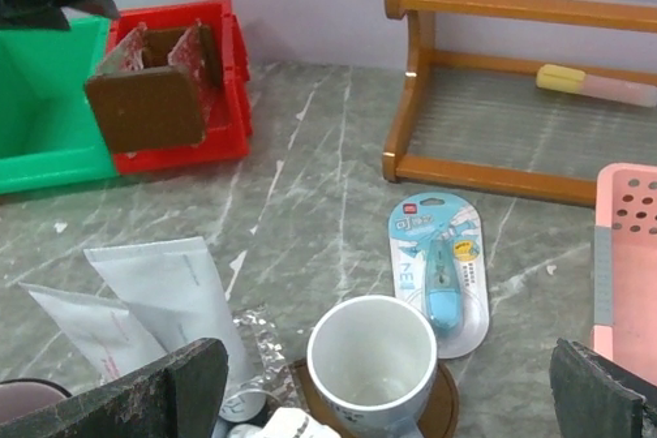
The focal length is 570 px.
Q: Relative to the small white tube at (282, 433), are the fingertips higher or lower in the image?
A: Higher.
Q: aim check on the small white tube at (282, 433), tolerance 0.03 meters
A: No.
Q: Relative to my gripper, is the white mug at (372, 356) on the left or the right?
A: left
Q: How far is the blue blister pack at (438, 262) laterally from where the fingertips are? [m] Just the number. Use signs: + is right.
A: +0.03
